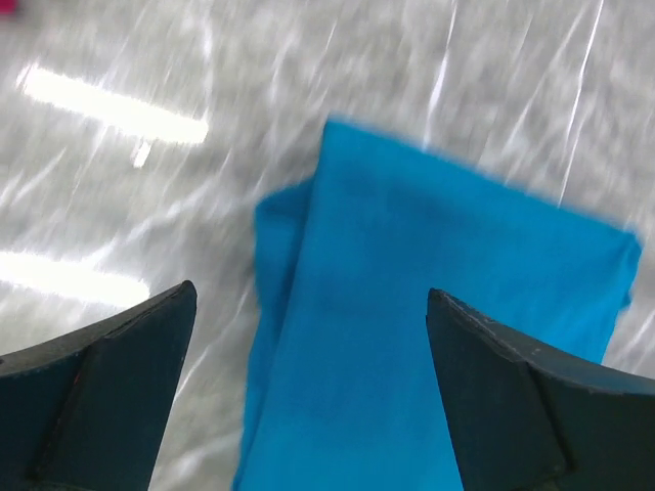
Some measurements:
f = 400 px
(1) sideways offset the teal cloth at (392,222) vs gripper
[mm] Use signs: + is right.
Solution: +41
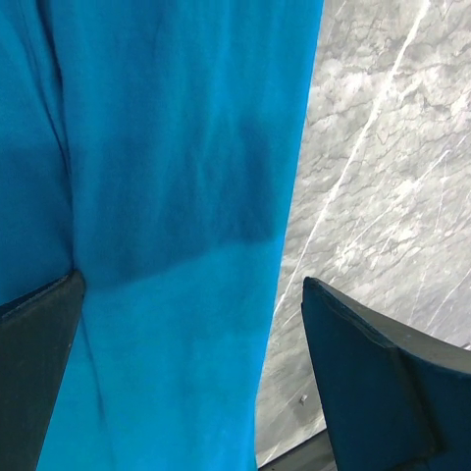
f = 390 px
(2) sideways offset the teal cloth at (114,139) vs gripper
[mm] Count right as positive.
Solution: -25
